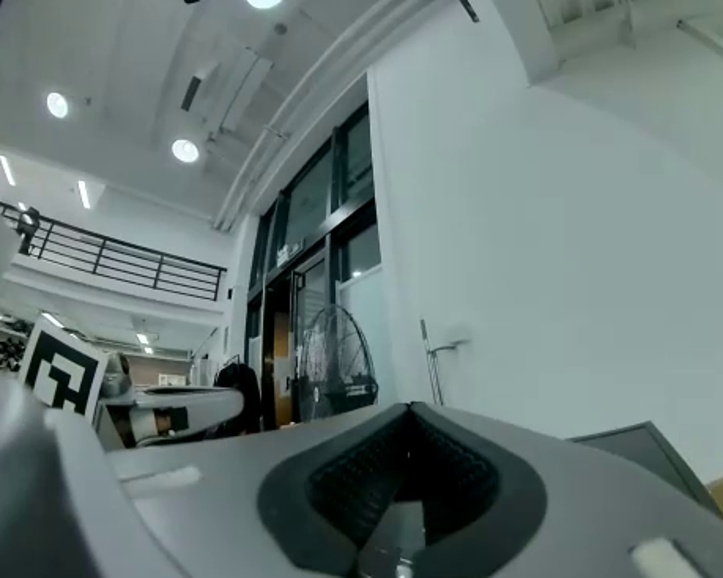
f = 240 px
The estimated depth of the spot at x=563, y=266 from the camera is 2.2 feet.
The direct distance between the spot at x=375, y=68 and the spot at x=363, y=93 works out to 1.7 feet.
The spot at x=437, y=351 lies at roughly 3.2 feet from the camera.
From the viewpoint of this photo, the spot at x=323, y=106 is 10.0 feet away.
From the viewpoint of this photo, the spot at x=462, y=139 is 3.6 feet away.
The camera sees the spot at x=363, y=93 at a depth of 9.0 feet.
